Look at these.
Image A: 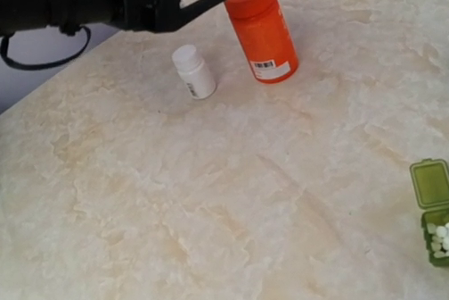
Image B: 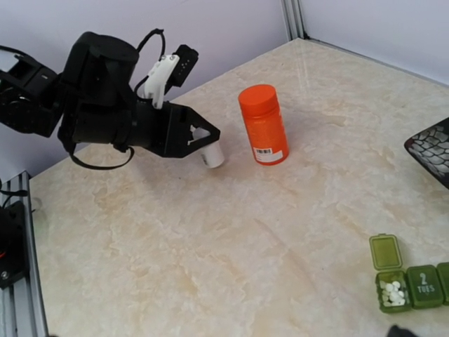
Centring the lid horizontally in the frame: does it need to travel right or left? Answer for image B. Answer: left
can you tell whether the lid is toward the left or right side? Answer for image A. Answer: right
